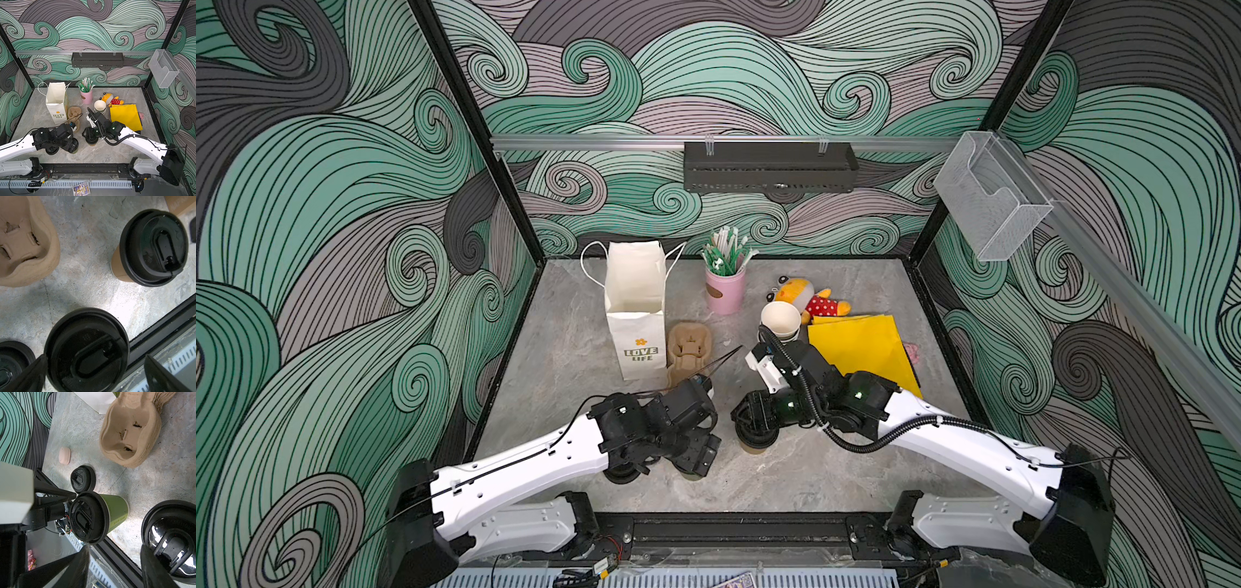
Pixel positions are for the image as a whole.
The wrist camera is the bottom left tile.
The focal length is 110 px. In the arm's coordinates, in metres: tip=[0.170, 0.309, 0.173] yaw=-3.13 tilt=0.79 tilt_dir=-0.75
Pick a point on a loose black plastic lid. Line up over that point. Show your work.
Loose black plastic lid: at (82, 479)
Going straight down, the gripper lands at: (113, 551)
Gap right in the picture ≈ -0.210 m
Gap up in the picture ≈ 0.086 m
Picture right, in the arm's axes = (cos(yaw), sin(yaw)) = (cos(-3.13), sin(-3.13)) = (-1.000, -0.012)
Picture up, in the arm's axes = (-sin(yaw), cos(yaw)) = (0.012, -1.000)
Move = gap right · picture right + gap up · picture up = -0.210 · (-1.000, -0.012) + 0.086 · (0.012, -1.000) = (0.211, -0.083) m
Target = tip + move = (0.170, 0.309) + (0.211, -0.083) = (0.381, 0.226) m
Length of the move = √(0.211² + (-0.083)²) = 0.227 m
Lined up already (within 0.02 m)? 0.227 ≥ 0.02, so no
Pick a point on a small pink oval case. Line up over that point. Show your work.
Small pink oval case: at (64, 457)
Going straight down, the gripper lands at: (113, 551)
Gap right in the picture ≈ -0.313 m
Gap up in the picture ≈ 0.168 m
Picture right, in the arm's axes = (cos(yaw), sin(yaw)) = (cos(-3.13), sin(-3.13)) = (-1.000, -0.012)
Picture up, in the arm's axes = (-sin(yaw), cos(yaw)) = (0.012, -1.000)
Move = gap right · picture right + gap up · picture up = -0.313 · (-1.000, -0.012) + 0.168 · (0.012, -1.000) = (0.315, -0.164) m
Target = tip + move = (0.170, 0.309) + (0.315, -0.164) = (0.485, 0.145) m
Length of the move = √(0.315² + (-0.164)²) = 0.355 m
Lined up already (within 0.02 m)? 0.355 ≥ 0.02, so no
